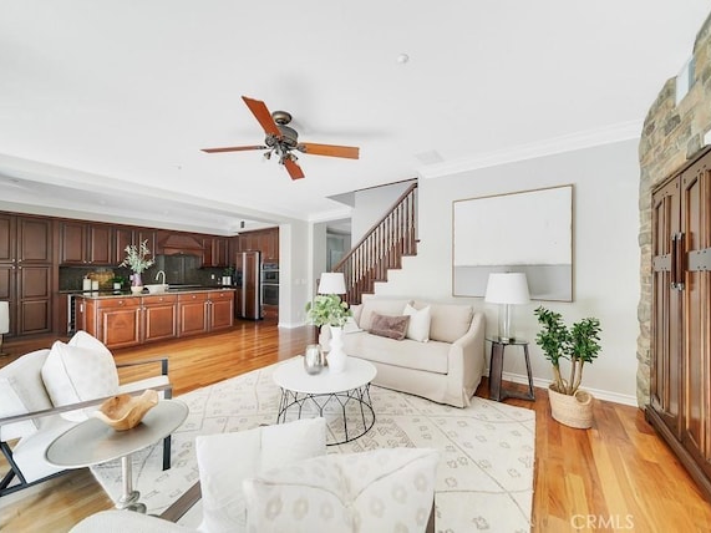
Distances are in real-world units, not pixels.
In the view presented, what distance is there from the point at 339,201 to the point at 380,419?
398cm

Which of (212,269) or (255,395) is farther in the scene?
(212,269)

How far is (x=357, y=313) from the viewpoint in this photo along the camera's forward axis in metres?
4.21

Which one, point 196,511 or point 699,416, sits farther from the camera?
point 699,416

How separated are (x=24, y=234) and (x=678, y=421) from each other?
8.80 m

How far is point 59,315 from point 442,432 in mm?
7097

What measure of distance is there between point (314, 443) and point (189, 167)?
13.1 ft

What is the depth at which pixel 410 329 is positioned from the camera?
11.5ft

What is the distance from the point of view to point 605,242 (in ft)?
10.0

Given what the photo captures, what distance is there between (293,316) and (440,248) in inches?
159

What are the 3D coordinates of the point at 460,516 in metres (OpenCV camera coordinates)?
(0.56, 1.34, 1.63)

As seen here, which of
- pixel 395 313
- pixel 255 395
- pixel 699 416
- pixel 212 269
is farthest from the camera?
pixel 212 269

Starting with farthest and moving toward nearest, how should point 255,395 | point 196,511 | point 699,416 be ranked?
point 255,395 > point 699,416 > point 196,511

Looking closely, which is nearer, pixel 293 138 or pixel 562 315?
pixel 293 138

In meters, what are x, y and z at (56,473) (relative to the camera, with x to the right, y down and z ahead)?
(-1.71, 1.19, 1.76)

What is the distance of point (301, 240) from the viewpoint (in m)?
7.14

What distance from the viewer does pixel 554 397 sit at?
8.58 feet

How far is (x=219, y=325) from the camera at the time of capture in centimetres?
641

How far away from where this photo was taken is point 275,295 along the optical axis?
24.7ft

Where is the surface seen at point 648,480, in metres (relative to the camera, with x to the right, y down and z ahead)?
(1.81, 1.32, 1.88)

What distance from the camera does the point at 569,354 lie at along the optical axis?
9.58 ft

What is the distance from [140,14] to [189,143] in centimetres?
169

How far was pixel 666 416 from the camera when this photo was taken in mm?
2246
